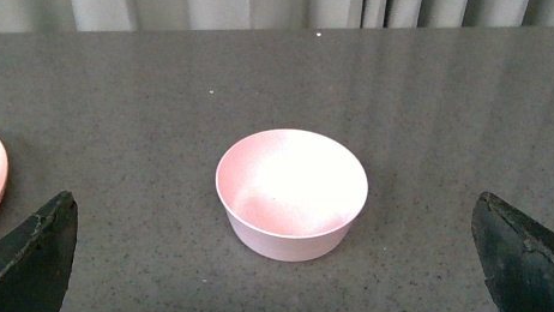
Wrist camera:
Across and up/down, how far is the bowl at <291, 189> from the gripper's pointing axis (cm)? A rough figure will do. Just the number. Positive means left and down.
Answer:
-4, 22
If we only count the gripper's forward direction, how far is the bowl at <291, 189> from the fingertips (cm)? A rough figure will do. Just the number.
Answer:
26
